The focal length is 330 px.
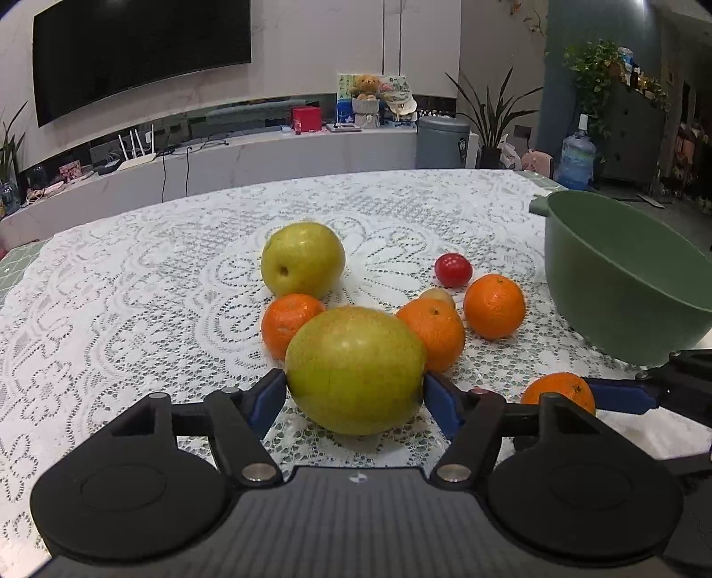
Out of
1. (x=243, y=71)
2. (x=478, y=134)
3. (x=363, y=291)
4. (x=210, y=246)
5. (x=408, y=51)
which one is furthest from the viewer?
(x=478, y=134)

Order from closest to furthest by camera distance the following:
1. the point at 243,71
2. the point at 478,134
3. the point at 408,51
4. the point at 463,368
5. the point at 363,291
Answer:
the point at 463,368 < the point at 363,291 < the point at 243,71 < the point at 408,51 < the point at 478,134

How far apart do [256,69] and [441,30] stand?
1063 mm

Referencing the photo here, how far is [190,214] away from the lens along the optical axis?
1.329 ft

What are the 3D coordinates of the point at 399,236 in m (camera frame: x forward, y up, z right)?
(0.345, 0.064, 0.043)

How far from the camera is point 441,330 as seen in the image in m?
0.182

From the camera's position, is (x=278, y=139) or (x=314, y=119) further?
(x=314, y=119)

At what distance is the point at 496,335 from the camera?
0.212m

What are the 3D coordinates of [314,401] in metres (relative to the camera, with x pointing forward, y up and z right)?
(0.134, -0.044, -0.018)

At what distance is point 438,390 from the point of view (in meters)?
0.125

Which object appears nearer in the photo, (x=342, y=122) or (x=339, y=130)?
(x=339, y=130)

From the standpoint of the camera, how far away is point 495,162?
1.757 metres

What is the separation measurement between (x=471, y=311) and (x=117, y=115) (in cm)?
185.0

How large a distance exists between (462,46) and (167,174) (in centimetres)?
175.2

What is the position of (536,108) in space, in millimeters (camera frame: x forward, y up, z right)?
(1847, 1347, 1268)

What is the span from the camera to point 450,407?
11.0 centimetres

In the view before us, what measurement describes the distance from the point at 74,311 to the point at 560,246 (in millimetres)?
424

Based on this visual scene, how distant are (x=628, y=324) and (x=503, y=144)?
2.019 metres

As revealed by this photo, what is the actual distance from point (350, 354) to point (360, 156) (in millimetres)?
1532

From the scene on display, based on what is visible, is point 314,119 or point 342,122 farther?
point 342,122

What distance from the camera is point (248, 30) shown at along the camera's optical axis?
1.101m

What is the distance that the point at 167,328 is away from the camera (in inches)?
8.95

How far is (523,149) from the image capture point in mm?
2023
